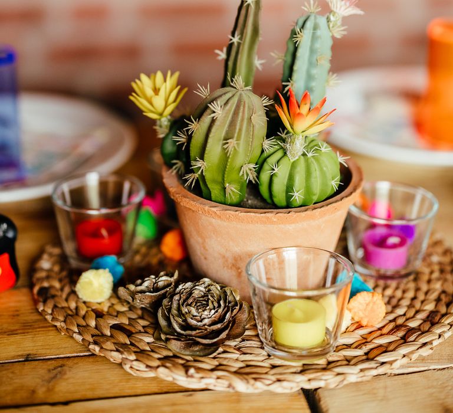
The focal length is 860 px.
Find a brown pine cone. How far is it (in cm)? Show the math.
Pixel: (149, 289)
Opposite edges: (120, 297), (177, 280)
Size in the image = √((177 − 120)² + (297 − 280)²) = 59 px
Physical size ≈ 4.2 cm
Depth = focal length × physical size / size in the image = 860 × 4.2 / 59 = 61.2 cm
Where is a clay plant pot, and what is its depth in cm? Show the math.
Pixel: (255, 228)
Opposite edges: (186, 239), (347, 212)
Size in the image = √((347 − 186)² + (239 − 212)²) = 163 px
Physical size ≈ 11.5 cm
Depth = focal length × physical size / size in the image = 860 × 11.5 / 163 = 60.7 cm
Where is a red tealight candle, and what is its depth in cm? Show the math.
Pixel: (99, 238)
Opposite edges: (75, 238), (122, 237)
Size in the image = √((122 − 75)² + (238 − 237)²) = 47 px
Physical size ≈ 3.7 cm
Depth = focal length × physical size / size in the image = 860 × 3.7 / 47 = 67.7 cm
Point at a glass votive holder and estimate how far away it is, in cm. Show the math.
Pixel: (299, 300)
Opposite edges: (298, 246), (300, 360)
Size in the image = √((300 − 298)² + (360 − 246)²) = 114 px
Physical size ≈ 7.4 cm
Depth = focal length × physical size / size in the image = 860 × 7.4 / 114 = 55.8 cm
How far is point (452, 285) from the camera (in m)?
0.66
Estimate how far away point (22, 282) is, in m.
0.68
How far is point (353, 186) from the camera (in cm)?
62.1
